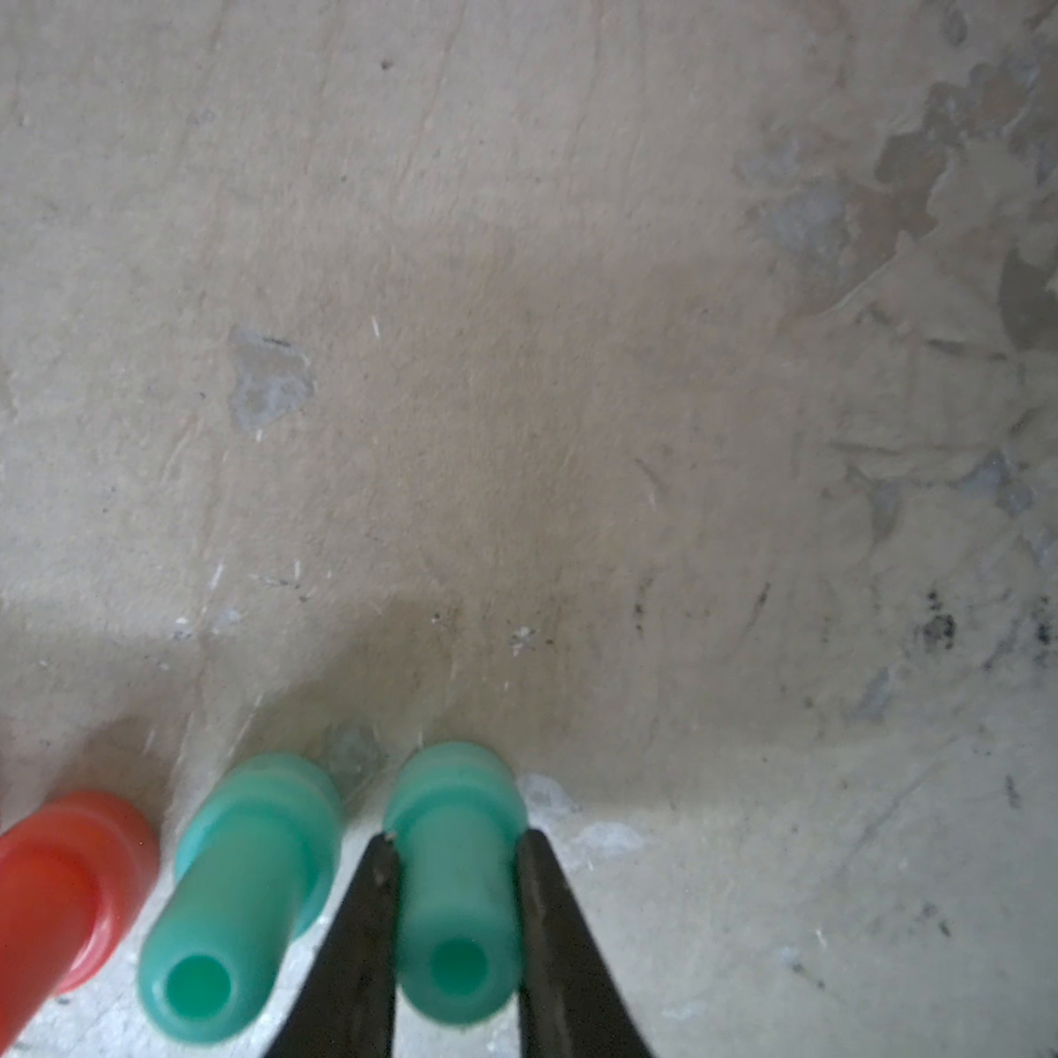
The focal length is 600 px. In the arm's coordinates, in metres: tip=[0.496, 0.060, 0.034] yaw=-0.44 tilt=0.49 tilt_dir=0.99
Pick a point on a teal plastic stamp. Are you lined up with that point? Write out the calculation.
Teal plastic stamp: at (457, 954)
Spot straight below the gripper: (455, 865)
Gap right in the image ≈ -0.002 m
Gap up in the image ≈ -0.001 m
Image right, in the arm's axes = (cos(yaw), sin(yaw)) = (cos(-0.44), sin(-0.44)) = (0.905, -0.426)
Image up, in the arm's axes = (-sin(yaw), cos(yaw)) = (0.426, 0.905)
Move = gap right × image right + gap up × image up = -0.002 × (0.905, -0.426) + (-0.001) × (0.426, 0.905) = (-0.002, 0.000) m
Target = tip + move = (0.496, 0.060) + (-0.002, 0.000) = (0.494, 0.060) m
Length of the move = √((-0.002)² + 0.000²) = 0.002 m
Lined up (within 0.02 m)? 0.002 < 0.02, so yes
